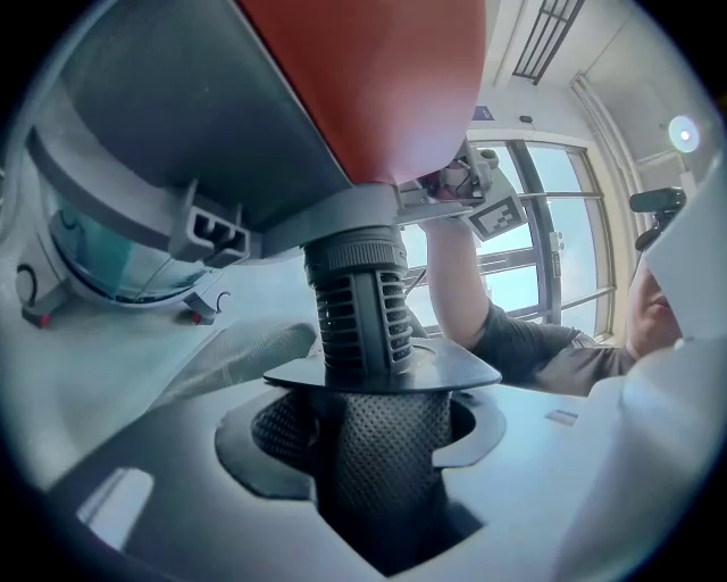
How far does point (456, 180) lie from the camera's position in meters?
0.151

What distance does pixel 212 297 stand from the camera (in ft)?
0.803

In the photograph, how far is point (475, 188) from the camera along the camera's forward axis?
14.7 cm

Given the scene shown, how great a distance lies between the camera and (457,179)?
150mm

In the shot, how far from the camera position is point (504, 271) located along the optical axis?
6.201 ft

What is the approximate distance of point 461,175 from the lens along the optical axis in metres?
0.144

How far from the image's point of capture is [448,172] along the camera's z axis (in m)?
0.149

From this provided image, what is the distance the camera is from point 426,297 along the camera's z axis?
2180mm

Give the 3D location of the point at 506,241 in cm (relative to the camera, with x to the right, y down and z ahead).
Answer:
(188.6, -60.7, 184.6)

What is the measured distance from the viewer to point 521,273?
1.828 metres
